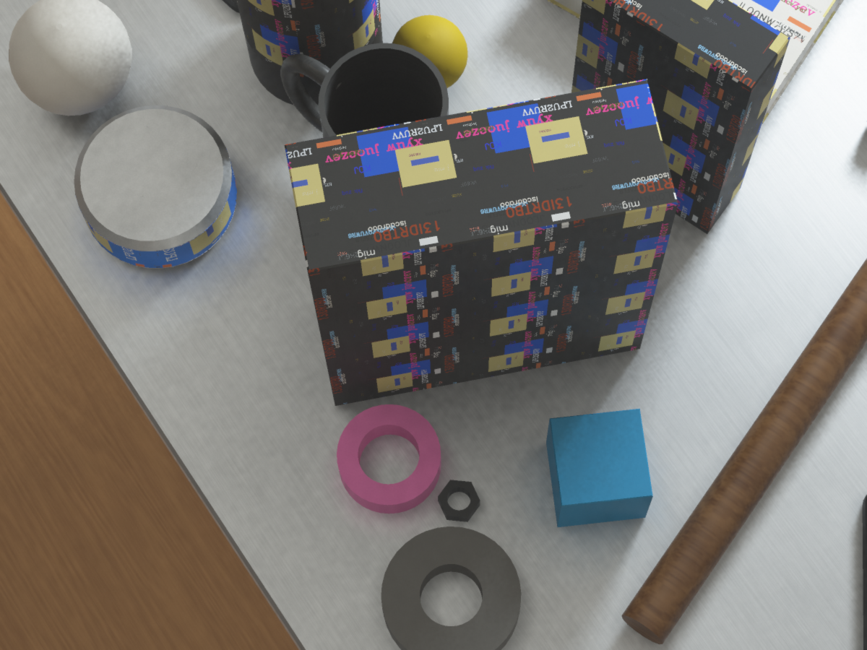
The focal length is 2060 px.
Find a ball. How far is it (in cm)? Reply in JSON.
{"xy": [70, 55], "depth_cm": 109.6}
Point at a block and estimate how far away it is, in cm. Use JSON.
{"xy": [598, 467], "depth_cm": 103.5}
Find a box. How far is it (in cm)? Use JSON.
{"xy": [690, 85], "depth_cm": 98.7}
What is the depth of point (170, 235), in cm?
109.1
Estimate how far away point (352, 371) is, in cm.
104.5
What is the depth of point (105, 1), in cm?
117.6
